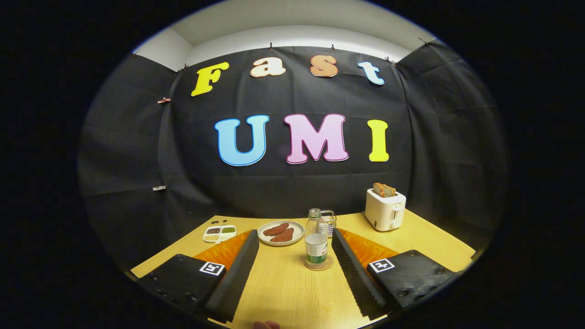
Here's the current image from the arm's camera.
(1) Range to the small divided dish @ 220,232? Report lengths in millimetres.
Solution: 563 mm, roughly.
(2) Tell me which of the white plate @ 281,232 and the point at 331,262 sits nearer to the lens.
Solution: Pretty sure it's the point at 331,262.
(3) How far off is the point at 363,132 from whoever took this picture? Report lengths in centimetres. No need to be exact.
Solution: It's 81 cm away.
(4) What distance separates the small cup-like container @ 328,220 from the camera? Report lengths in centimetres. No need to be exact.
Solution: 52 cm from the camera.
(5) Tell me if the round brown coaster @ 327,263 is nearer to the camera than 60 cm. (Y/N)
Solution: Y
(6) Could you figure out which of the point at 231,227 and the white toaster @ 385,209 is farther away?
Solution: The point at 231,227 is the more distant one.
